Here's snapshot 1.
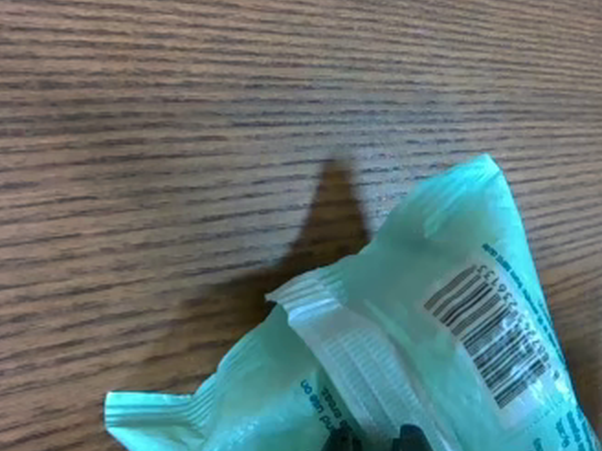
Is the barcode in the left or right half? Right
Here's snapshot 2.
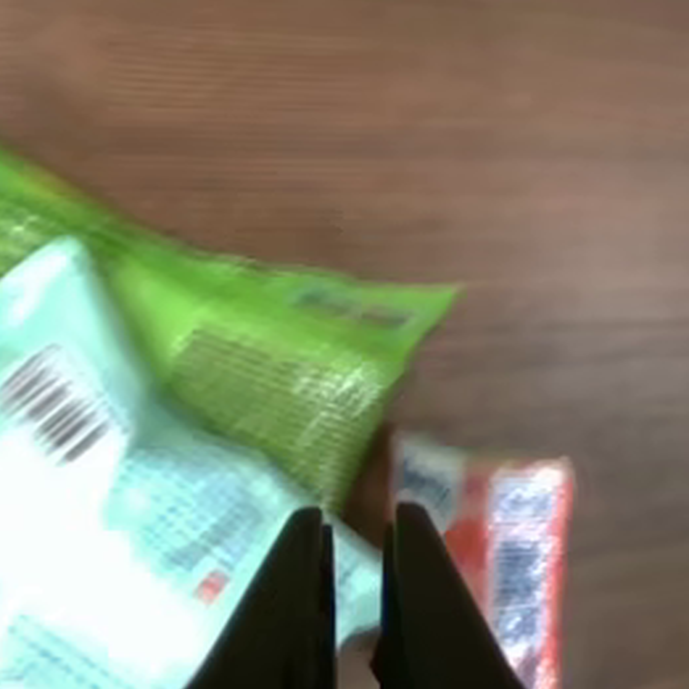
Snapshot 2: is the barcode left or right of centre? Left
